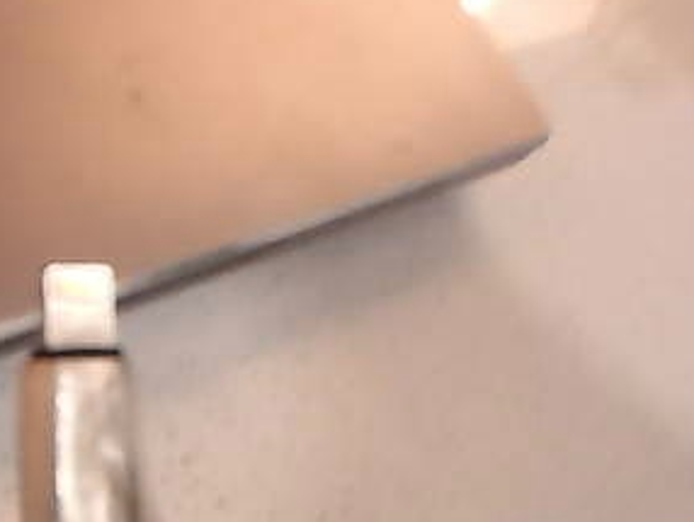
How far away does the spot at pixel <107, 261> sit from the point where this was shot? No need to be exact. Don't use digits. One hundred eighty-four millimetres
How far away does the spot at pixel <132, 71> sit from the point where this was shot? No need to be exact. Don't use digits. Two hundred ten millimetres
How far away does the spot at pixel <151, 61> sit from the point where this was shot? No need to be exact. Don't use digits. Two hundred fifteen millimetres
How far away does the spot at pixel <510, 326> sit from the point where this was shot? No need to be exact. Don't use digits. Two hundred eighty millimetres
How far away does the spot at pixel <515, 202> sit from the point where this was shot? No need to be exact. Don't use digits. Three hundred nine millimetres
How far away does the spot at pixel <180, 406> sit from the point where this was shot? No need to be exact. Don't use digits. Two hundred five millimetres
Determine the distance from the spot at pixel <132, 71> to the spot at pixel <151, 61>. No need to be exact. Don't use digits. Six millimetres
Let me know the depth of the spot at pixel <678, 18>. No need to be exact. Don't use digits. Four hundred twenty-nine millimetres
